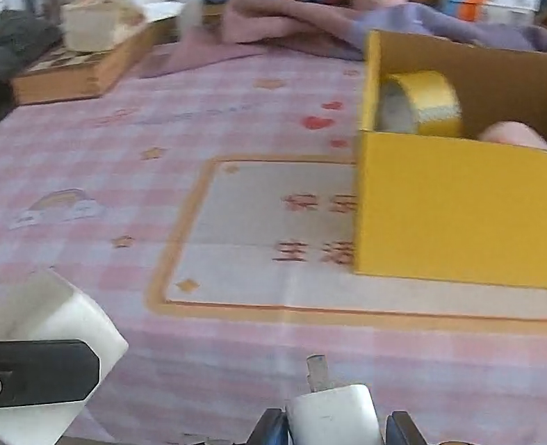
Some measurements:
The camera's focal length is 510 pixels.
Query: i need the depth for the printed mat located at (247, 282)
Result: about 0.374 m
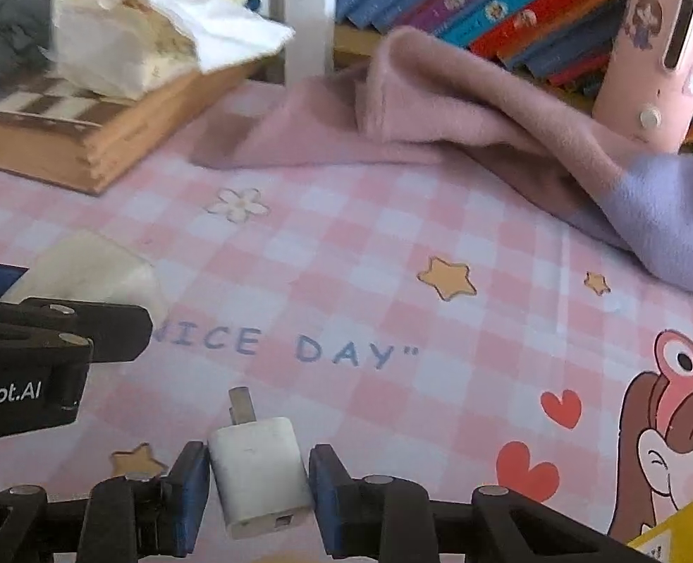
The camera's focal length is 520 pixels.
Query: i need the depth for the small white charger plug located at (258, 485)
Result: about 0.119 m
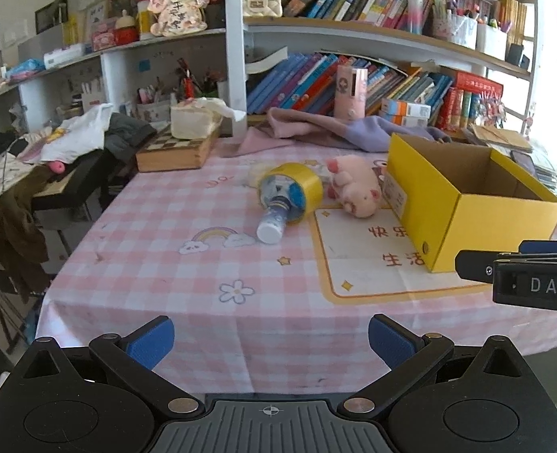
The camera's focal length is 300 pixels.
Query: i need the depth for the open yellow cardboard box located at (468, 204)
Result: about 0.296 m
